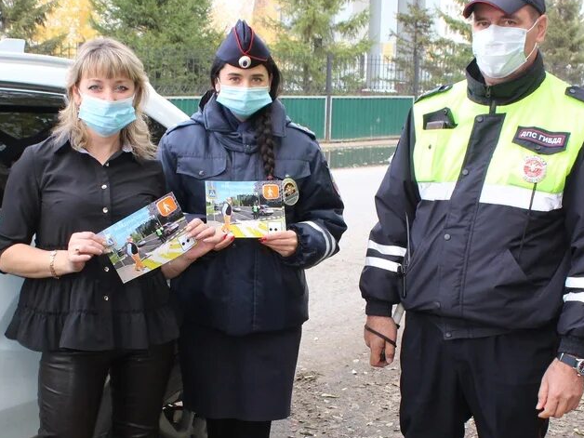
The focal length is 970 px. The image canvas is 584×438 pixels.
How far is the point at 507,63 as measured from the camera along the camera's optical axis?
3033 mm

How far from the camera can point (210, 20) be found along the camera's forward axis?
28956mm

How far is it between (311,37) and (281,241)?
30093 mm

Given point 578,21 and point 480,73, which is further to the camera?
point 578,21

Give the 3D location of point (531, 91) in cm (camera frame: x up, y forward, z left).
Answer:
(39, 305, -74)

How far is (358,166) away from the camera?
64.6 feet

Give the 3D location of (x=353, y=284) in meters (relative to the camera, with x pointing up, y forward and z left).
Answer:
(-0.59, 8.67, -0.55)

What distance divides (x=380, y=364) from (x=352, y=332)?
3.76m

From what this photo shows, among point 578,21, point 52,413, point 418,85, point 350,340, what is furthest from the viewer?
point 578,21

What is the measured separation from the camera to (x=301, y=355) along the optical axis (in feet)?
21.1

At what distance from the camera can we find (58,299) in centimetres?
279

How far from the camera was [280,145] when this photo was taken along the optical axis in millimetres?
3239

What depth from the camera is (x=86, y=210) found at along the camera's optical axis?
9.34 ft

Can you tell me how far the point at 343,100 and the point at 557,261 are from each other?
21535 millimetres

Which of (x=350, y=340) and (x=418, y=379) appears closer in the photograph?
(x=418, y=379)

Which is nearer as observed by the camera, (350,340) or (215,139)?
(215,139)

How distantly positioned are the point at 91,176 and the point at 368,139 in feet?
73.5

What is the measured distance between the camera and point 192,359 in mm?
3257

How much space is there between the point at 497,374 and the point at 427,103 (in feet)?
2.99

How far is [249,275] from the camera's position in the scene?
3.15 meters

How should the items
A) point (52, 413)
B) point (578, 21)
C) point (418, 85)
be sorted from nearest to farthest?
point (52, 413) → point (418, 85) → point (578, 21)

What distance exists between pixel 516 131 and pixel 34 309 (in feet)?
5.08

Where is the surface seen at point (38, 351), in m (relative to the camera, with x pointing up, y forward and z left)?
(-0.41, 2.92, 0.78)
